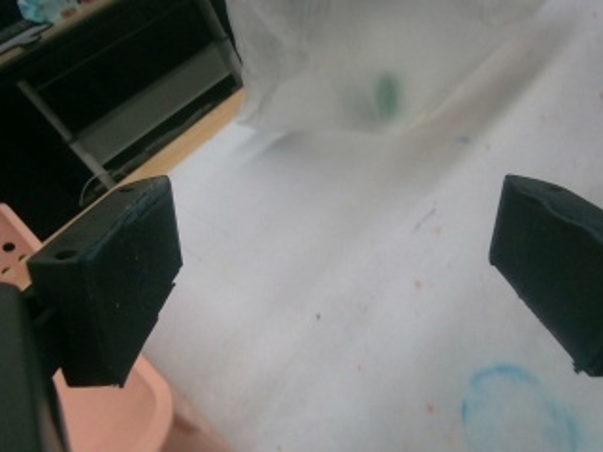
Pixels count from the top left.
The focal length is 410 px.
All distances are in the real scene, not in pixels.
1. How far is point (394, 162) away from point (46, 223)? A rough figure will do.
roughly 175 cm
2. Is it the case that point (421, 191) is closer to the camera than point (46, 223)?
yes
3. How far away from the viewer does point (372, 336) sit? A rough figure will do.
roughly 23 cm
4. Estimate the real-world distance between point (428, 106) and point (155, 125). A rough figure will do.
roughly 159 cm
